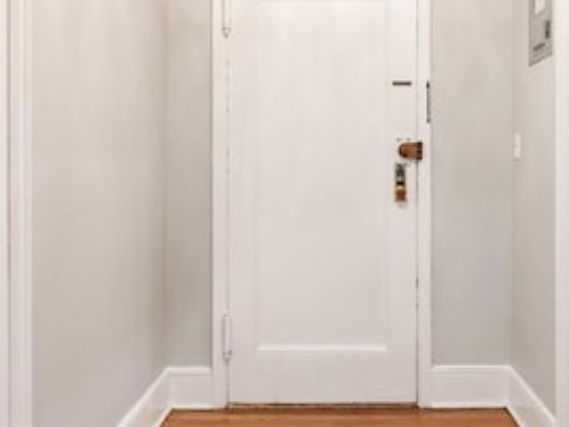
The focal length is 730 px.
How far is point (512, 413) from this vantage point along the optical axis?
10.6 ft

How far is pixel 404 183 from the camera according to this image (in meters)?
3.29

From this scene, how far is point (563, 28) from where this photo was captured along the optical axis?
8.05 ft

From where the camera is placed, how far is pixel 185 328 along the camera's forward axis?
344cm

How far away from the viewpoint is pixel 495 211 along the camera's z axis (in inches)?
129

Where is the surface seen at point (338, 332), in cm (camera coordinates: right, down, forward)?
(26, 54, 340)

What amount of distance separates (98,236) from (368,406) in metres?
1.57

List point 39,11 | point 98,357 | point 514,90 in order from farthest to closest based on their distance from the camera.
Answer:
point 514,90
point 98,357
point 39,11

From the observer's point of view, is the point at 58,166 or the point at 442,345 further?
the point at 442,345

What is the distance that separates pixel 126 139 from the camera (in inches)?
108

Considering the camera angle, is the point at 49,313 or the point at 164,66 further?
the point at 164,66

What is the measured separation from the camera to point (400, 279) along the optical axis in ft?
11.0

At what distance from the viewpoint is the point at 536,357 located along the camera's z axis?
2.89m

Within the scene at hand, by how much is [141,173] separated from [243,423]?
3.82 feet

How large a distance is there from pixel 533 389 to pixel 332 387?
917 millimetres

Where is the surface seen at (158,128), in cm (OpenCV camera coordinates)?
(-54, -38, 324)

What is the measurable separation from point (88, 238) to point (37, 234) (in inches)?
14.9

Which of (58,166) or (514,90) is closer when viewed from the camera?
(58,166)

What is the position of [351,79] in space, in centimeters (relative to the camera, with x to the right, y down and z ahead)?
(31, -61, 329)

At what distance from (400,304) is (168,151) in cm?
126

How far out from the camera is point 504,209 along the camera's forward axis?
10.8 feet

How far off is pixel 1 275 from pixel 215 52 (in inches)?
70.3

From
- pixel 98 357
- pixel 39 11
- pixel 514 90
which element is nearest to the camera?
pixel 39 11
